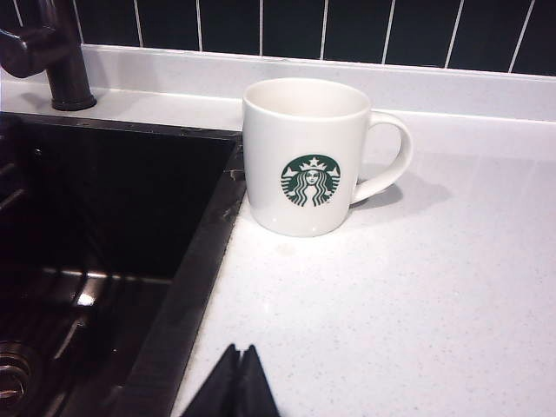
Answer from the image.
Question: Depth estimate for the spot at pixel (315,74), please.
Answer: 50.1 cm

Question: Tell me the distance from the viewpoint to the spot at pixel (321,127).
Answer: 23.5 cm

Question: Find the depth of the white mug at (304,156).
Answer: 24.5 cm

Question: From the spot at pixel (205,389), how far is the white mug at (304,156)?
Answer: 18.1 cm

